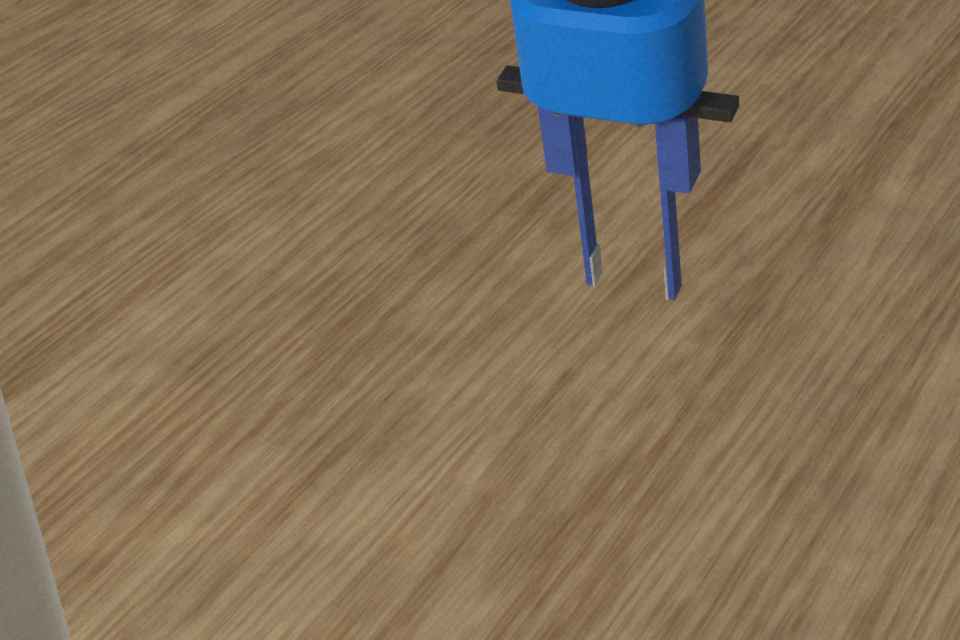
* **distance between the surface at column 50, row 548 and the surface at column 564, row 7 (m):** 0.428
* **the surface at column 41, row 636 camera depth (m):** 0.281
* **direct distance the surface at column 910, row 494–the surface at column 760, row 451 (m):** 0.084
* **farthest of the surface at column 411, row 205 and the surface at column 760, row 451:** surface at column 411, row 205
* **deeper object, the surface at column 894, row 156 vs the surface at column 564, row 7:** surface at column 894, row 156
